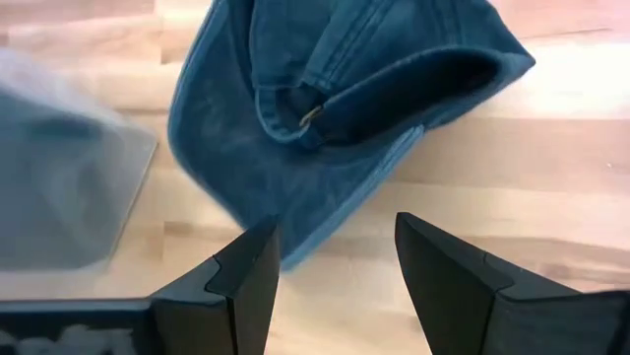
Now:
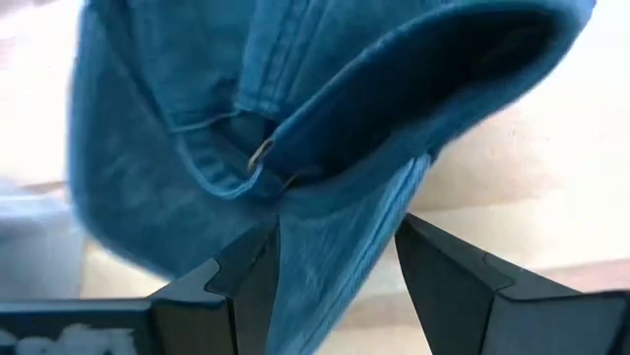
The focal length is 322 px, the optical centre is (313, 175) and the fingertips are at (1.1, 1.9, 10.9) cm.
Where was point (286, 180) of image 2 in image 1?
[324, 139]
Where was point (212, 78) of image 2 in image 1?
[287, 58]
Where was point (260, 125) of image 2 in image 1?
[312, 97]
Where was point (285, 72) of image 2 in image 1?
[341, 64]
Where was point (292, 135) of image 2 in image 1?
[338, 107]
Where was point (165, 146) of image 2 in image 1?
[244, 96]
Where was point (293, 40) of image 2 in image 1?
[352, 45]
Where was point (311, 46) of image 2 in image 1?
[363, 51]
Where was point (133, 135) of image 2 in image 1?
[222, 83]
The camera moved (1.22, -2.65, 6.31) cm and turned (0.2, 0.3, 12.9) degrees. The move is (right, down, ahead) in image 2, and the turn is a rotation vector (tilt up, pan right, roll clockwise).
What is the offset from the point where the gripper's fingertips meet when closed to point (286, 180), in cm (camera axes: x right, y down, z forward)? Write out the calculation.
Match in image 1: (324, 139)
Lens distortion: small
Without the rotation = (324, 139) rotated by (-0.2, -0.3, -12.9) degrees = (314, 139)
Shift in y = 139 - 180 = -41 px
Pixels from centre = 139 - 175 = -36 px
Depth = (focal length * move down - pixels from centre * move ahead) / shift = (322 * (-2.65) - (-36) * 6.31) / (-41) = (-853.3 - (-227.16)) / (-41) = -626.14 / (-41) = 15.3 cm
Right of the camera = (x - centre x) * depth / focal length = (286 - 313) * 15.3 / 322 = -1.3 cm
Down from the camera = (y - centre y) * depth / focal length = (180 - 175) * 15.3 / 322 = 0.2 cm
Offset = (right, down, depth) - fingertips = (-1.3, 0.2, 15.3) - (1.1, 1.9, 10.9) = (-2.4, -1.7, 4.4) cm
If I closed now, would that point be between the fingertips? no
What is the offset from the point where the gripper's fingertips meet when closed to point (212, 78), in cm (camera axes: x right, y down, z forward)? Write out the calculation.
Match in image 1: (287, 58)
Lens distortion: small
Without the rotation = (287, 58) rotated by (-0.2, -0.3, -12.9) degrees = (260, 68)
Shift in x = 260 - 212 = 48 px
Pixels from centre = 260 - 313 = -53 px
Depth = (focal length * move right - pixels from centre * move ahead) / shift = (322 * 1.22 - (-53) * 6.31) / 48 = (392.84 - (-334.43)) / 48 = 727.27 / 48 = 15.2 cm
Right of the camera = (x - centre x) * depth / focal length = (212 - 313) * 15.2 / 322 = -4.8 cm
Down from the camera = (y - centre y) * depth / focal length = (78 - 175) * 15.2 / 322 = -4.6 cm
Offset = (right, down, depth) - fingertips = (-4.8, -4.6, 15.2) - (1.1, 1.9, 10.9) = (-5.9, -6.5, 4.3) cm
If I closed now, would that point be between the fingertips? no
